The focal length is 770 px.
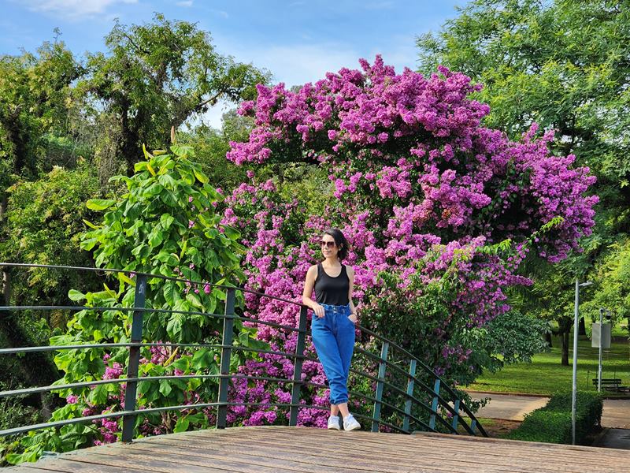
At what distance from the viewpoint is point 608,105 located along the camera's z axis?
2053cm

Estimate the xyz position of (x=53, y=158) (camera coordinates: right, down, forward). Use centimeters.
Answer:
(-876, -260, 2564)

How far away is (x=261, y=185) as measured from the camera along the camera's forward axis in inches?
516

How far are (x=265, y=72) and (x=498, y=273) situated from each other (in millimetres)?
13389

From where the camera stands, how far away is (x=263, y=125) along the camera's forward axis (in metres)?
13.8

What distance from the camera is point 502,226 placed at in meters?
12.9

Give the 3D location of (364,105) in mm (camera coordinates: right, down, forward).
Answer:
(802, -2138, 12492)

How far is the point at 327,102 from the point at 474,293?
439 centimetres

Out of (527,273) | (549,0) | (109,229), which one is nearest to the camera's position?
(109,229)

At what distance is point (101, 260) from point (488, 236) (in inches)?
283

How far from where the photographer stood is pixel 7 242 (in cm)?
2081

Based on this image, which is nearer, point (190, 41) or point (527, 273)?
point (527, 273)

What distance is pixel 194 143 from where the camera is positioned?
2202 cm

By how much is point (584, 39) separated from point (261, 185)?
47.1 ft

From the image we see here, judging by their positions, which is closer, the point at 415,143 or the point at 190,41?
the point at 415,143

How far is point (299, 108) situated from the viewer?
531 inches

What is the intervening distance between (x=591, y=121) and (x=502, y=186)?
30.5 feet

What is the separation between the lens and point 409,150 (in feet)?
42.4

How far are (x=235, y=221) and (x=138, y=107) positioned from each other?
28.7ft

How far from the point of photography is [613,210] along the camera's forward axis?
24172 millimetres

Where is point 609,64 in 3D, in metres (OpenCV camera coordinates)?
(8.27, -4.84, 21.55)

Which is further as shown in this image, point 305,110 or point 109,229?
point 305,110

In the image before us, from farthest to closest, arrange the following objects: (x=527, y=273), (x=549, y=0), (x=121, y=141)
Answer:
(x=549, y=0) > (x=121, y=141) > (x=527, y=273)
